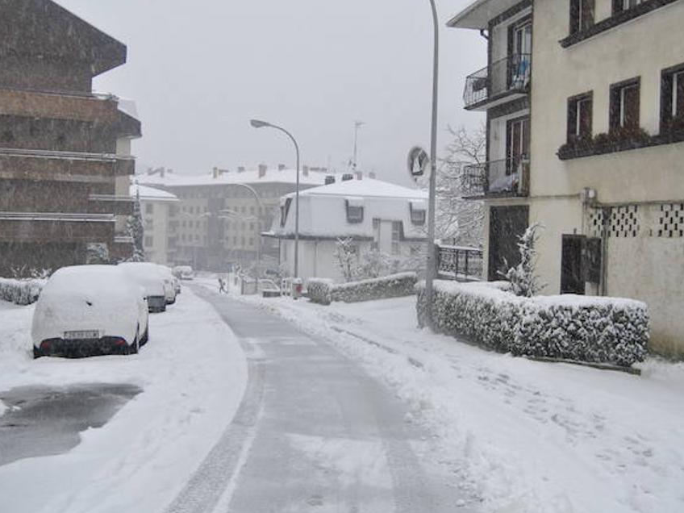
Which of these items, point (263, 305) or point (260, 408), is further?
point (263, 305)

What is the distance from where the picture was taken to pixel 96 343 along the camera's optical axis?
1128 cm

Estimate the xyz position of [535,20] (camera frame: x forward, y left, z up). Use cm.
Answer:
(2008, -526, 640)

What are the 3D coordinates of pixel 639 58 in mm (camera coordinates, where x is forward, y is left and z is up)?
(15280, -6133, 4086)

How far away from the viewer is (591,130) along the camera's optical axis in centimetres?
1729

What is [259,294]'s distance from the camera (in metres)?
43.0

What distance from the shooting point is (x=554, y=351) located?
11.9 m

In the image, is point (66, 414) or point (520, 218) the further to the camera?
point (520, 218)

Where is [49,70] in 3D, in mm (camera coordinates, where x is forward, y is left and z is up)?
(36076, 14195, 9026)

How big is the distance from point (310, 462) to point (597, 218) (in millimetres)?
12535

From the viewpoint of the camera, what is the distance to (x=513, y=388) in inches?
386

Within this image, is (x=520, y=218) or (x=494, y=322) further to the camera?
(x=520, y=218)

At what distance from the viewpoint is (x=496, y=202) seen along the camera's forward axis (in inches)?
912

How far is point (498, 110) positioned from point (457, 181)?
1775 cm

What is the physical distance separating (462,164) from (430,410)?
31359mm

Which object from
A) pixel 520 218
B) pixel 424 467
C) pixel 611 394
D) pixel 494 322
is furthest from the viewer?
pixel 520 218

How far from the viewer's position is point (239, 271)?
64.3 m

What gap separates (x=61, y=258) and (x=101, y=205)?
10.4ft

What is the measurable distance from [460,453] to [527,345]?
241 inches

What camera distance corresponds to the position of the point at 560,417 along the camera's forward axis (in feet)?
26.5

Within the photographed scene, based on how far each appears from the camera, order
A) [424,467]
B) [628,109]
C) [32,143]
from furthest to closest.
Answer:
[32,143]
[628,109]
[424,467]

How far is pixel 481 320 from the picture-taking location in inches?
549

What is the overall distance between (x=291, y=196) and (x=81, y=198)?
24.7 metres
